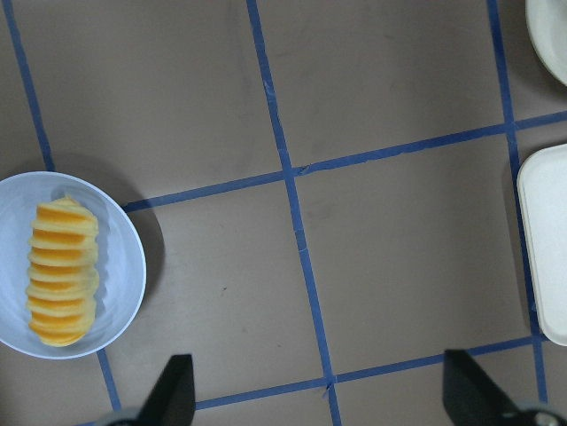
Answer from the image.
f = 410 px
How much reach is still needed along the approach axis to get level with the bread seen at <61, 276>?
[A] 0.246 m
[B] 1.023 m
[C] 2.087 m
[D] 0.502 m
A
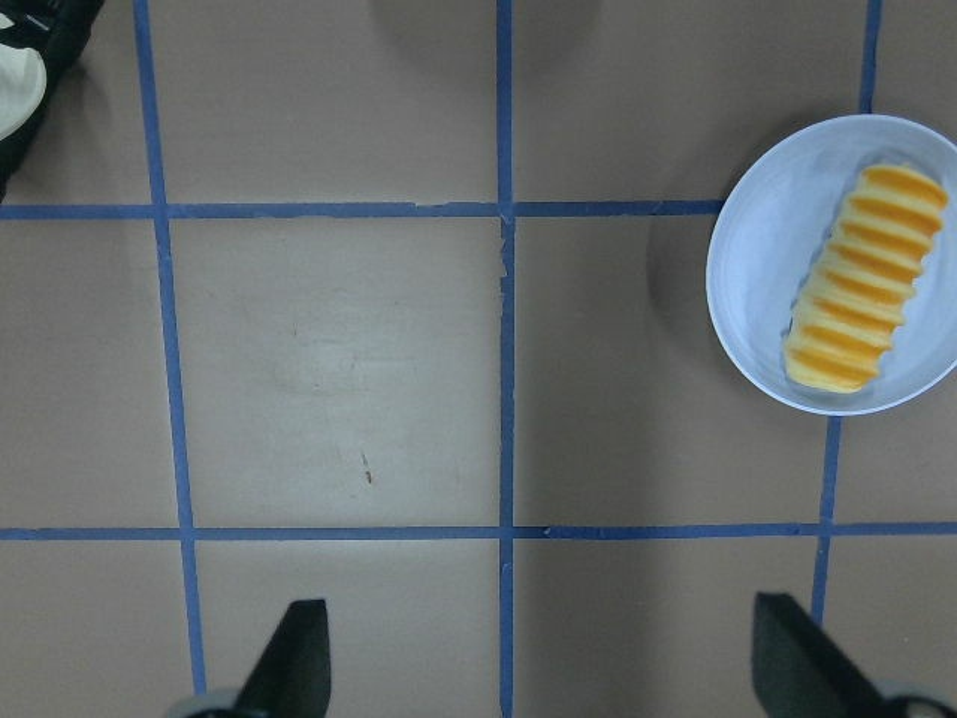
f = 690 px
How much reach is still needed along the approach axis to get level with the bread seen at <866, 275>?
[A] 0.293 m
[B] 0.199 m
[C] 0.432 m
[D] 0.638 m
A
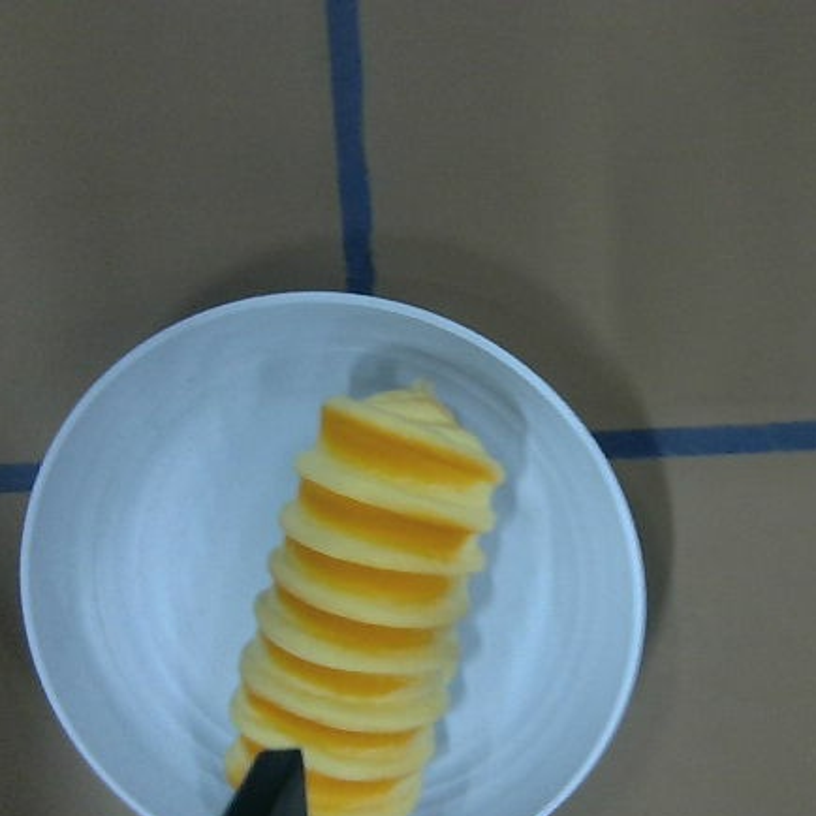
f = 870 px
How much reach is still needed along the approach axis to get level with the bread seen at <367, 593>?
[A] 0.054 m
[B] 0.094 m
B
